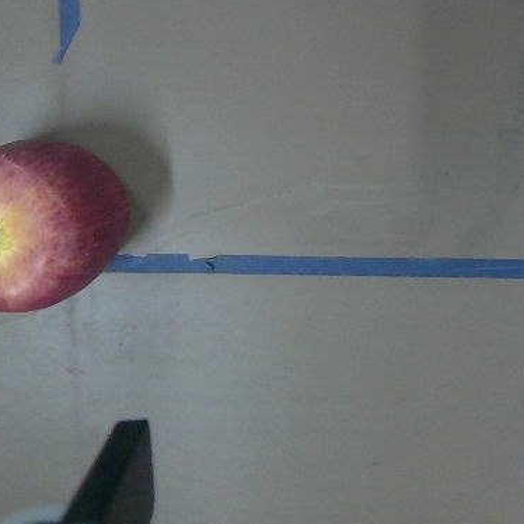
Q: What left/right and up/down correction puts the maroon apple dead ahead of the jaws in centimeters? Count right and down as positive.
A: [-11.7, -3.9]
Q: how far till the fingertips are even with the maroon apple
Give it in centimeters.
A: 10.2
